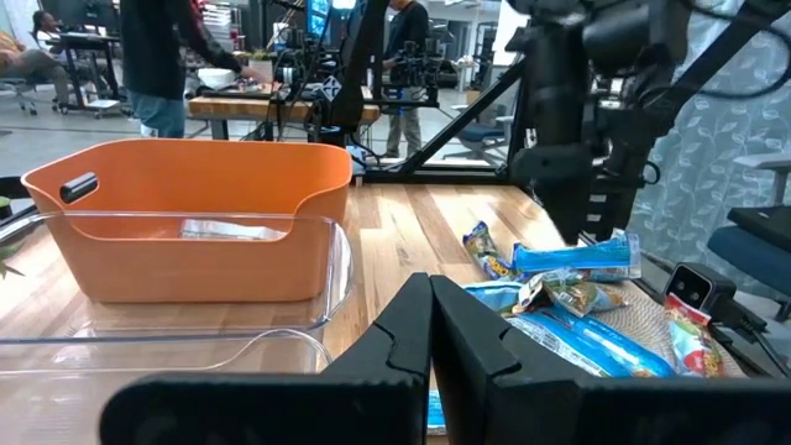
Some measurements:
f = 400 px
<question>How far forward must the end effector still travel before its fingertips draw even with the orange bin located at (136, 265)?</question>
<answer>21.7 cm or so.</answer>
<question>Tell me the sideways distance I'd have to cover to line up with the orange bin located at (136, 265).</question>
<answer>Just about 24.0 cm left.</answer>
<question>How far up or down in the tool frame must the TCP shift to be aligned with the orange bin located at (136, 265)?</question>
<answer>The gripper should go 9.5 cm down.</answer>
